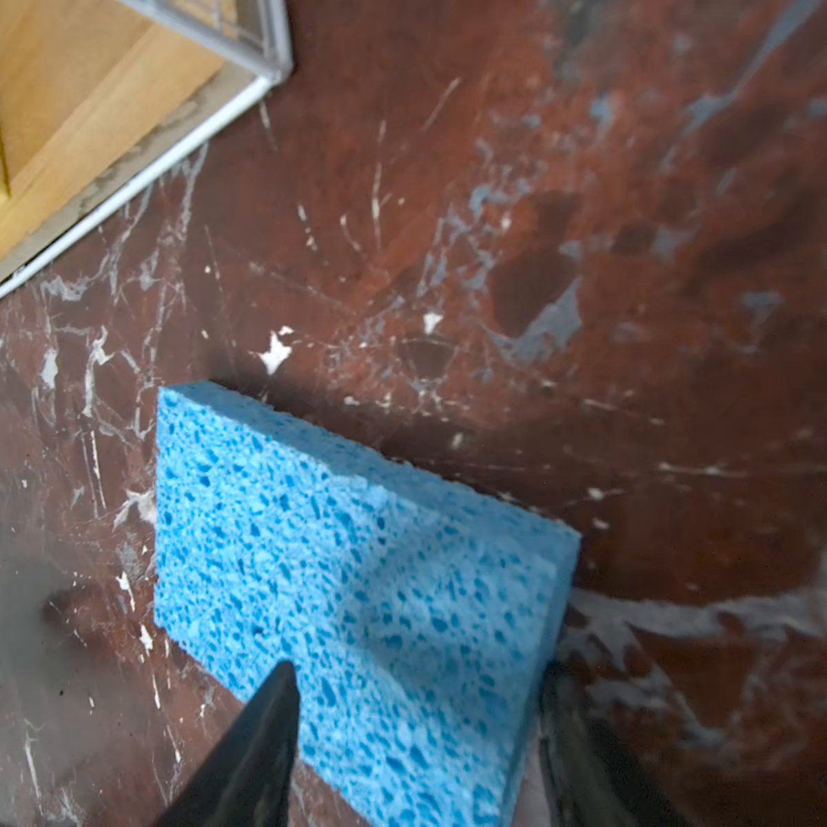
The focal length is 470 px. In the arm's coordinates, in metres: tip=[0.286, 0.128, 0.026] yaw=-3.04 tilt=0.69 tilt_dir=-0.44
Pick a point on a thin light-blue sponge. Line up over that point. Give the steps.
Thin light-blue sponge: at (342, 565)
Going straight down, the gripper lands at: (411, 679)
Error right in the picture ≈ -0.018 m
Error up in the picture ≈ 0.019 m
Picture right, in the arm's axes = (cos(yaw), sin(yaw)) = (cos(-3.04), sin(-3.04)) = (-0.995, -0.101)
Picture up, in the arm's axes = (-sin(yaw), cos(yaw)) = (0.101, -0.995)
Move = error right × picture right + error up × picture up = -0.018 × (-0.995, -0.101) + 0.019 × (0.101, -0.995) = (0.020, -0.017) m
New position = tip + move = (0.286, 0.128) + (0.020, -0.017) = (0.306, 0.111) m
Distance to move = √(0.020² + (-0.017)²) = 0.026 m
Lined up before moving (within 0.02 m)? 0.026 ≥ 0.02, so no
